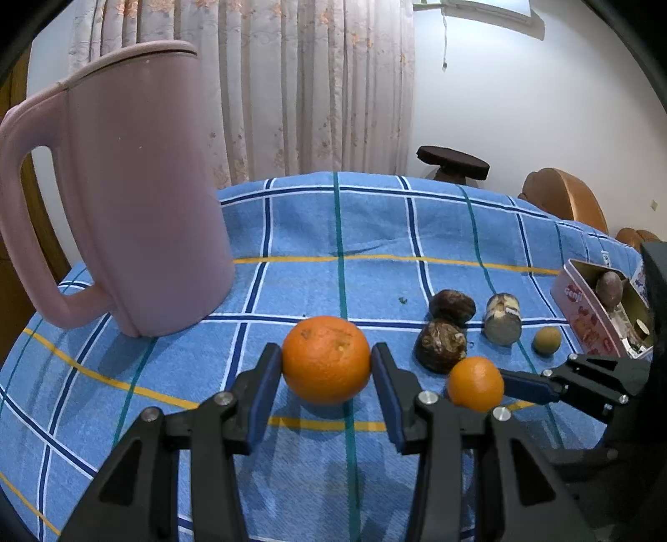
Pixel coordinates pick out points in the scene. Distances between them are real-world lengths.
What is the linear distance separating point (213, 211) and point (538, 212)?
388 mm

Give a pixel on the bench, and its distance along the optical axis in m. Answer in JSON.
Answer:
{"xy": [375, 233], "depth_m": 0.250}

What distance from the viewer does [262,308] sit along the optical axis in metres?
0.200

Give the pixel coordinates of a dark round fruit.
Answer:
(609, 288)

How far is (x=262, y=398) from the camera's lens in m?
0.080

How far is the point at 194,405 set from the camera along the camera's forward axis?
133 millimetres

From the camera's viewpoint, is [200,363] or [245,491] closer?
[245,491]

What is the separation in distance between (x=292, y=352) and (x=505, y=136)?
8.340 feet

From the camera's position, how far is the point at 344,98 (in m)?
1.107

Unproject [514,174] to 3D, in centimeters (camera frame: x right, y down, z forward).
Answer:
(171.8, -101.9, 170.0)

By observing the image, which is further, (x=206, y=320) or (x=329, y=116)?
(x=329, y=116)

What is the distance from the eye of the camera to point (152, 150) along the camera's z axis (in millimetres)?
108

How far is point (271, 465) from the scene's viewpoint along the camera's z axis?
0.362 feet

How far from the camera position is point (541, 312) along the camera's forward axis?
0.194 metres

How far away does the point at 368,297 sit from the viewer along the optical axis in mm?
210

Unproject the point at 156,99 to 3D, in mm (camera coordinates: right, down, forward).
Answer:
(-97, -106, 91)

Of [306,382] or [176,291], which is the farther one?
[176,291]

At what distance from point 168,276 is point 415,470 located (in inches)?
7.89

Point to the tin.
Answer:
(584, 308)

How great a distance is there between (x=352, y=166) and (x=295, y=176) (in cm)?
136.1

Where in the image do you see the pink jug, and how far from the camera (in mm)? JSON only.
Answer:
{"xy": [125, 187], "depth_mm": 107}
